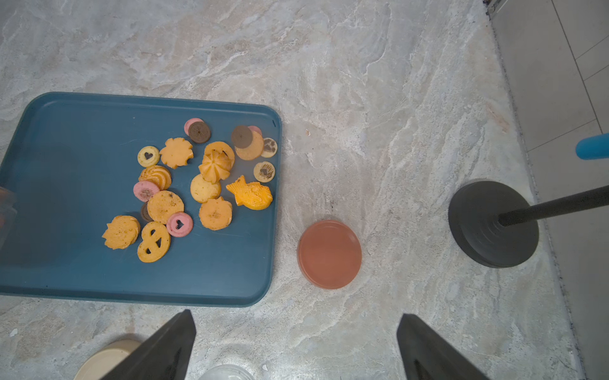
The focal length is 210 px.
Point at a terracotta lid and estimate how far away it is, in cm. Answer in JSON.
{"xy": [328, 246], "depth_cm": 27.7}
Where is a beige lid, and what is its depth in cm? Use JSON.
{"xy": [104, 360], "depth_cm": 25.0}
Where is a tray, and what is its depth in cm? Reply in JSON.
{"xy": [70, 169], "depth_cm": 30.8}
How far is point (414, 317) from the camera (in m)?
0.088
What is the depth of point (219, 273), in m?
0.280
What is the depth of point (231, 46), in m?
0.374
